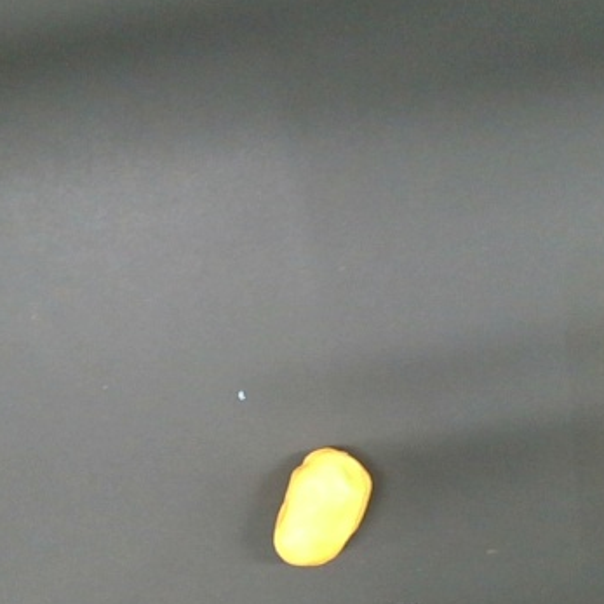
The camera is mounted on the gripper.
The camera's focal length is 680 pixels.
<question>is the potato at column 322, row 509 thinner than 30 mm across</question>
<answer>No.</answer>
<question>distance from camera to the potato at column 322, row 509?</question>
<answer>Maybe 49.1 cm.</answer>
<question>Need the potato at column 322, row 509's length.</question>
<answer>Maybe 9.2 cm.</answer>
